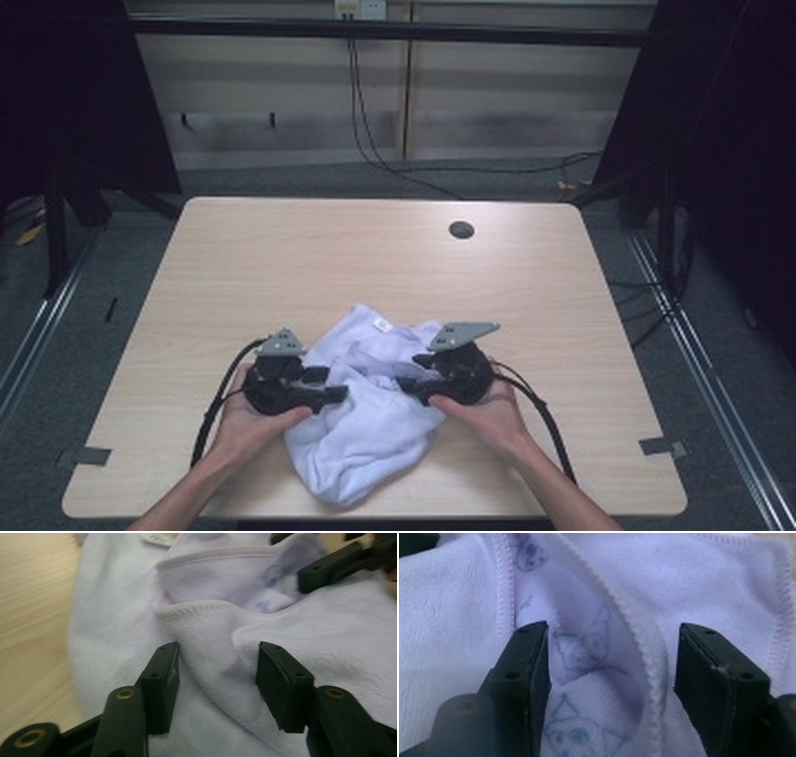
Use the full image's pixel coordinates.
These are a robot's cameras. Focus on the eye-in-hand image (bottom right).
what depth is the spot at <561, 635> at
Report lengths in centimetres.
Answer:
12.4 cm
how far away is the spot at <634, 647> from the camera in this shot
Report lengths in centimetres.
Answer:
9.7 cm
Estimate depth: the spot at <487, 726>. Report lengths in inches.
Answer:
2.4 in
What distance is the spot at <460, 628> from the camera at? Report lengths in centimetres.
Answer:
11.4 cm
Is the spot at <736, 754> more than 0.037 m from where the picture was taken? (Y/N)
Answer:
Y
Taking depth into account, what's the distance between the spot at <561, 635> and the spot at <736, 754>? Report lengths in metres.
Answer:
0.070 m
